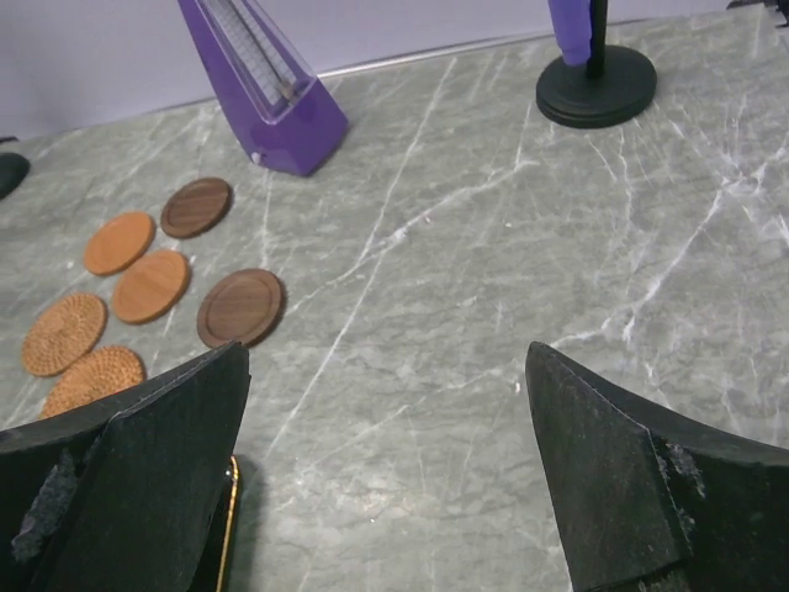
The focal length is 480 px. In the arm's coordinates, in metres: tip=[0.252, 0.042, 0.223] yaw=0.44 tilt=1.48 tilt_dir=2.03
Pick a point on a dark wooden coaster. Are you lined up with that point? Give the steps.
Dark wooden coaster: at (242, 307)
Spot straight below the gripper: (490, 498)
Offset right in the picture ≈ -0.214 m
Offset up in the picture ≈ 0.177 m
Picture right, in the arm's axes = (cos(yaw), sin(yaw)) = (cos(0.44), sin(0.44)) = (0.905, 0.426)
Picture up, in the arm's axes = (-sin(yaw), cos(yaw)) = (-0.426, 0.905)
Move = offset right * picture right + offset up * picture up = -0.214 * (0.905, 0.426) + 0.177 * (-0.426, 0.905) = (-0.269, 0.069) m
Goal = tip + move = (0.252, 0.042) + (-0.269, 0.069) = (-0.017, 0.111) m
Distance to move = sqrt((-0.269)^2 + 0.069^2) = 0.278 m
Lined up (within 0.02 m)? 0.278 >= 0.02, so no
